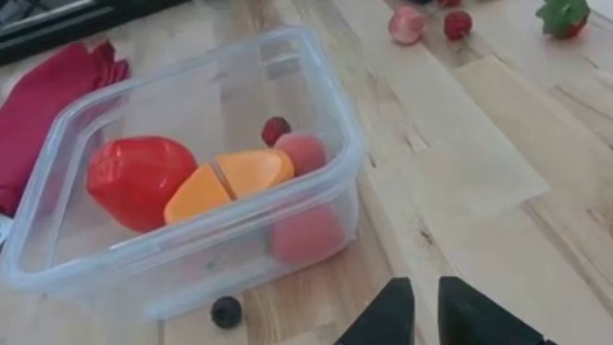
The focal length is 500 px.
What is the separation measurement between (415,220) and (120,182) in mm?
165

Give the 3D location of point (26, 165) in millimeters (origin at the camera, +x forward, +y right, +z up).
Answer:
(414, -212, 4)

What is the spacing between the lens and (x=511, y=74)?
34.4 cm

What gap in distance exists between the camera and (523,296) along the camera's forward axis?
211 millimetres

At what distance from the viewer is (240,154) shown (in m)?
0.30

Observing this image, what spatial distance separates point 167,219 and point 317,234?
0.09m

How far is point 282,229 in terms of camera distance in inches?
9.23

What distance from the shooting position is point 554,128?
28.6 centimetres

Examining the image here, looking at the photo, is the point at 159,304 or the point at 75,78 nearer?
the point at 159,304

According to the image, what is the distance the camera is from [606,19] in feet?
1.18

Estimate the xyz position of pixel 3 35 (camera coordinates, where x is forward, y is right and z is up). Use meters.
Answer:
(0.712, -0.384, 0.174)

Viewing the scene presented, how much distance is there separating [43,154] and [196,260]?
0.12 m

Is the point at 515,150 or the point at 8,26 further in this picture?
the point at 8,26

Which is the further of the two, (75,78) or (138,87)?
(75,78)

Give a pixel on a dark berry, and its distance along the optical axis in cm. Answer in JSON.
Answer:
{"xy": [225, 309], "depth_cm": 25.2}

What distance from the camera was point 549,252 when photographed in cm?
22.3

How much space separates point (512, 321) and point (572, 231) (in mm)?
181

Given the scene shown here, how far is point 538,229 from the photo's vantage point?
0.23 m
